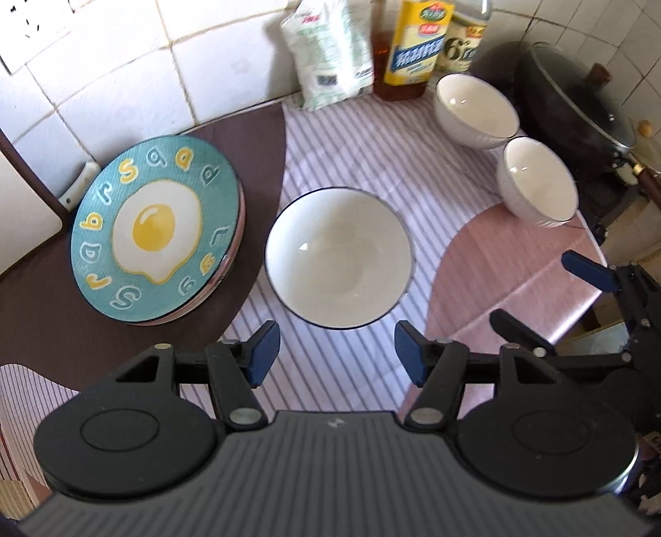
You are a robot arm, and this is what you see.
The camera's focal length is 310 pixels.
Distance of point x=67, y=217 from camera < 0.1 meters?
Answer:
No.
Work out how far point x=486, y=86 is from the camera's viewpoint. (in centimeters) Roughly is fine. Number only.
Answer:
34
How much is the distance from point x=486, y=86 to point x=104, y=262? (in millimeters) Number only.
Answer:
512
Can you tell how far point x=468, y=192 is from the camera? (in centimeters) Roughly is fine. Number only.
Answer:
34
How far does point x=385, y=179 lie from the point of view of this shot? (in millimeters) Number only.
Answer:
334
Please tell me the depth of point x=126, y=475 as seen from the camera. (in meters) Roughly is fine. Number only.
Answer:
0.04
